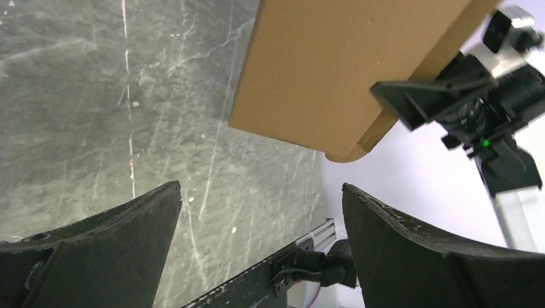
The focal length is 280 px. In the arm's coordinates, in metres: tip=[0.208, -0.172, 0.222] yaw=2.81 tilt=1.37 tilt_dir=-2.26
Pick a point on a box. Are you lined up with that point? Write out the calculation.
Box: pixel (330, 46)
Where the gripper would land if lowered straight down: (63, 203)
Error right in the picture ~ 0.120 m
Error up in the picture ~ 0.168 m
Picture right, in the arm's axes = (cos(yaw), sin(yaw)) = (cos(2.81), sin(2.81)) = (-0.946, 0.326)
Picture up, in the arm's axes = (-sin(yaw), cos(yaw)) = (-0.326, -0.946)
Move = error right * picture right + error up * picture up = 0.120 * (-0.946, 0.326) + 0.168 * (-0.326, -0.946) = (-0.168, -0.120) m
New position = tip + move = (0.208, -0.172) + (-0.168, -0.120) = (0.040, -0.292) m
Distance to move = sqrt((-0.168)**2 + (-0.120)**2) = 0.206 m
Lined up (within 0.02 m)? 0.206 >= 0.02, so no
